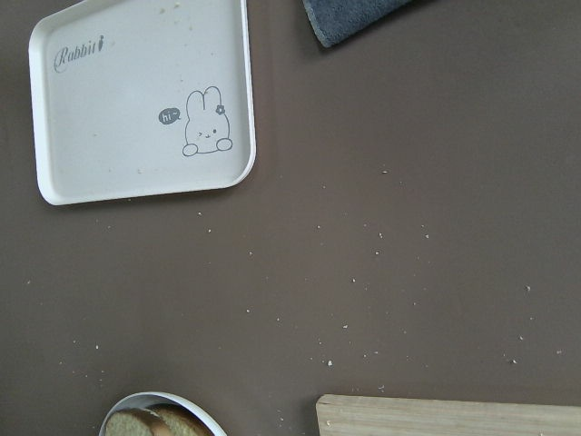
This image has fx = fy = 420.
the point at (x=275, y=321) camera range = 385 millimeters
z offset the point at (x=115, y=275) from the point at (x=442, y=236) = 158 millimeters
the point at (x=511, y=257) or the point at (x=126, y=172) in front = the point at (x=511, y=257)
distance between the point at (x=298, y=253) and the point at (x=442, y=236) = 122 millimeters
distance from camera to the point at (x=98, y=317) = 491 millimeters
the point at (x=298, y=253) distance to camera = 372 millimeters
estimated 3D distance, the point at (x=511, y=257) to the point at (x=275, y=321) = 203 millimeters
